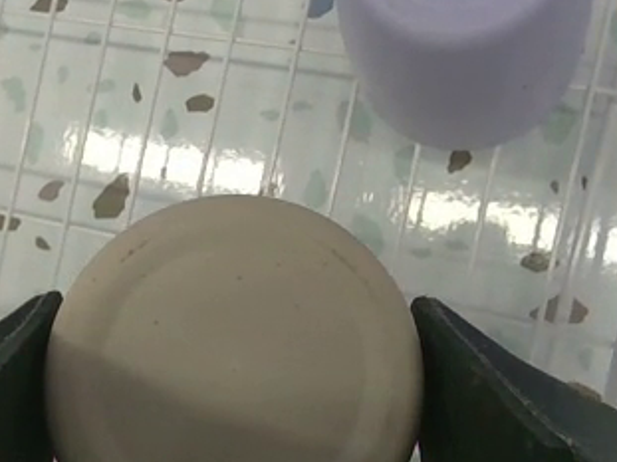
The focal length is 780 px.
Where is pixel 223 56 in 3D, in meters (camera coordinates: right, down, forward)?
(-0.039, -0.078, 0.347)

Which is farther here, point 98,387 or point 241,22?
point 241,22

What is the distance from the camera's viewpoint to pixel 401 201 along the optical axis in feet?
1.086

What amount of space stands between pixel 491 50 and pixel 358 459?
0.349 ft

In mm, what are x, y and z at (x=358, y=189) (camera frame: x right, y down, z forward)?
(20, -18, 335)

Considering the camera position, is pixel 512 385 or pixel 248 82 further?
pixel 248 82

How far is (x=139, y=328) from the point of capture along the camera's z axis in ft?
0.393

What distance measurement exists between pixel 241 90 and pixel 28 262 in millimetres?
131

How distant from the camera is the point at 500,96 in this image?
0.217 meters

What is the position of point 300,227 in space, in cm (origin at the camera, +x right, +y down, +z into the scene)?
(-0.2, -0.1, 12.7)

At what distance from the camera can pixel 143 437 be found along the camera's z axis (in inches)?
4.57

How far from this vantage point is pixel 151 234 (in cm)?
12.5

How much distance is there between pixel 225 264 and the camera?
0.123 m

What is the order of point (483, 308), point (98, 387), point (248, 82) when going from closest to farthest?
point (98, 387) → point (483, 308) → point (248, 82)

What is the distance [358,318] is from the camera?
123mm

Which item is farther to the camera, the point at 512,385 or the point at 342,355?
the point at 342,355

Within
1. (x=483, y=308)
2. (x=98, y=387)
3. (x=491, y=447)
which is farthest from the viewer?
(x=483, y=308)

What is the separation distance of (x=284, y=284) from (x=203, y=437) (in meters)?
0.026

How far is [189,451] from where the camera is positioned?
11.6cm

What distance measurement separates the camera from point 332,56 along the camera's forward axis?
33.8 centimetres

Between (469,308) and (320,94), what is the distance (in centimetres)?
11.0

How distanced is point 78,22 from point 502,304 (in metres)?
0.230

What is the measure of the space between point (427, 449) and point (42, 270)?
0.274 m
